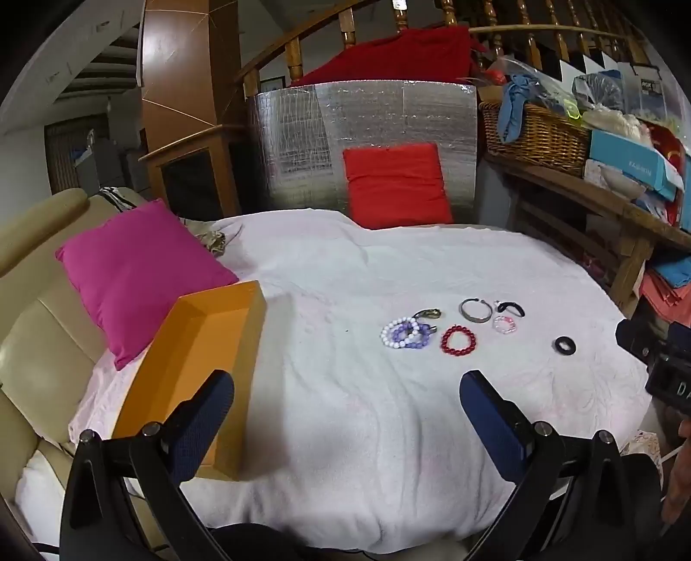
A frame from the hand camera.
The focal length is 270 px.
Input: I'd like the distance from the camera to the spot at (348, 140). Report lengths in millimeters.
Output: About 1006 mm
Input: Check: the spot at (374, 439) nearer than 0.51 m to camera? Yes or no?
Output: Yes
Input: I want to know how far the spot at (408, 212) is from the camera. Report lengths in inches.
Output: About 36.9 in
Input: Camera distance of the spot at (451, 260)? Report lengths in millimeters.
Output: About 622 mm
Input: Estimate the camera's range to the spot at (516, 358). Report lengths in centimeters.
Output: About 34.8 cm
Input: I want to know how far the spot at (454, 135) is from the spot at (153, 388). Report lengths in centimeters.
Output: About 132.5 cm
